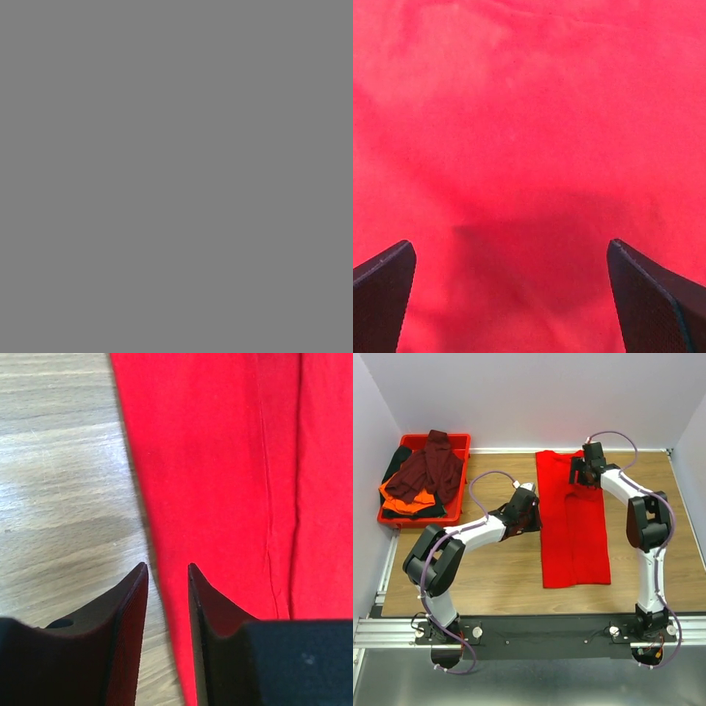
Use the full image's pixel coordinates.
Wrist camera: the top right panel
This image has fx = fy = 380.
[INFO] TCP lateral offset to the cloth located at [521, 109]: Right: 0.6 cm.
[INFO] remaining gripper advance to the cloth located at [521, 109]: 6.2 cm.
